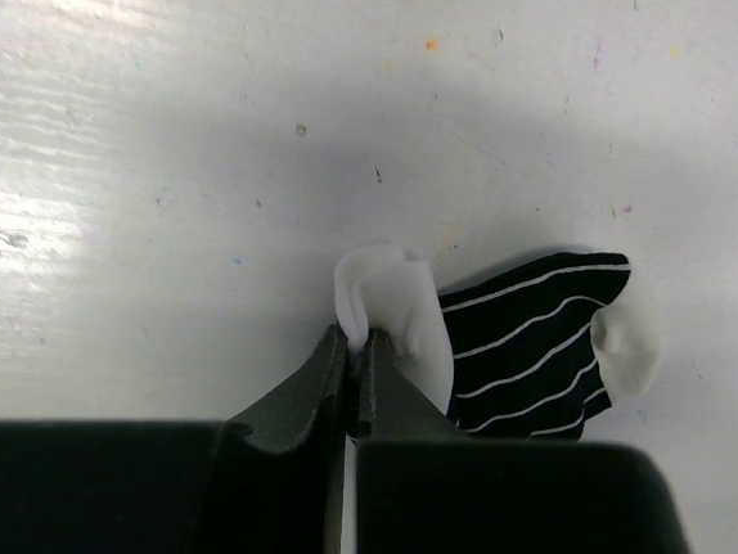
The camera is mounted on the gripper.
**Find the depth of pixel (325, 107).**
approx. 13.7 centimeters

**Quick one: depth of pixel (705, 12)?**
approx. 16.5 centimeters

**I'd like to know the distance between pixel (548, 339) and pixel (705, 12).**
approx. 12.2 centimeters

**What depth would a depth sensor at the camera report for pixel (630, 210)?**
approx. 18.3 centimeters

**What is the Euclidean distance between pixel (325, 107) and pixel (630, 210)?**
approx. 12.0 centimeters

